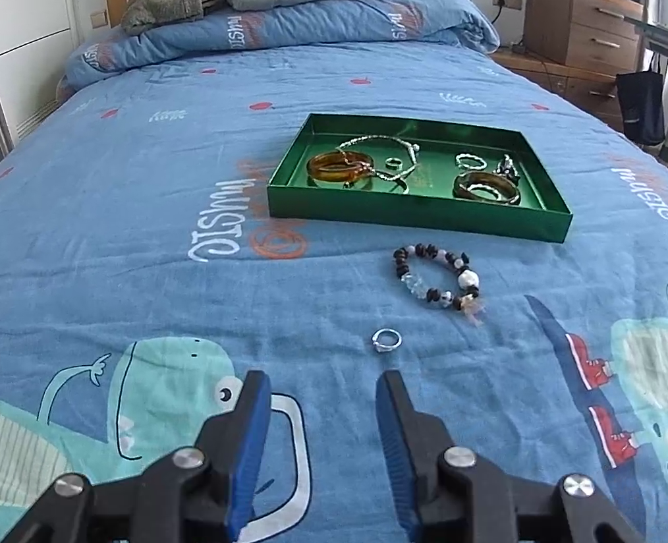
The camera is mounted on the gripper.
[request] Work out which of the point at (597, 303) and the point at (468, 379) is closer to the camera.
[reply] The point at (468, 379)
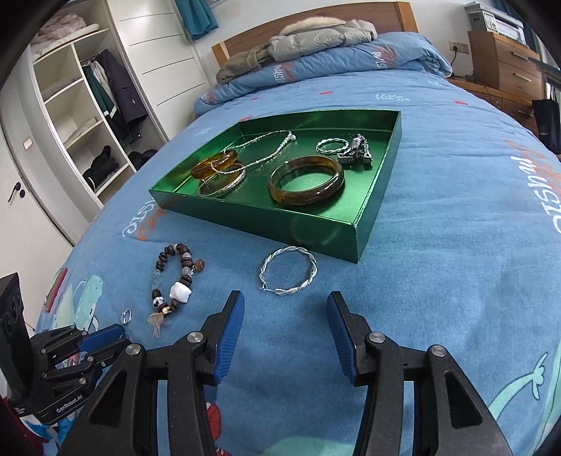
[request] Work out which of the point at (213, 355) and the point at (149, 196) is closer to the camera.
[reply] The point at (213, 355)
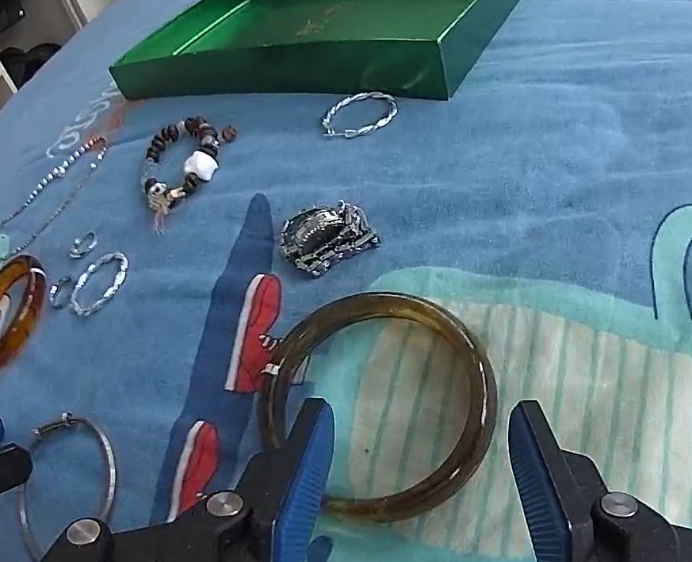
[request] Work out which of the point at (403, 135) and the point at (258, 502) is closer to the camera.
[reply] The point at (258, 502)
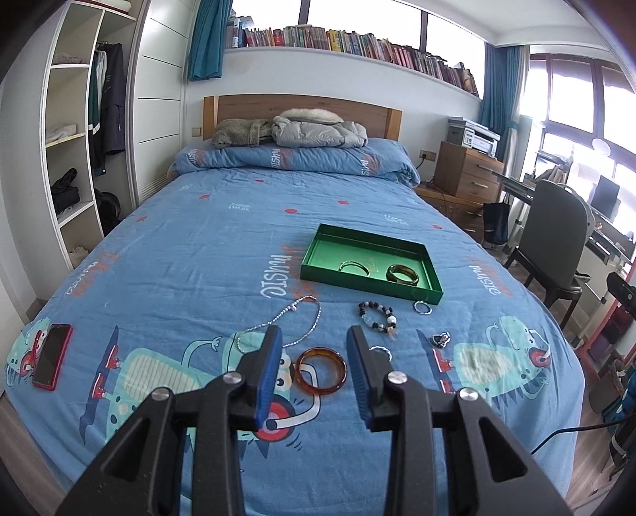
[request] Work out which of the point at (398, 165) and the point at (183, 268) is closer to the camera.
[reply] The point at (183, 268)
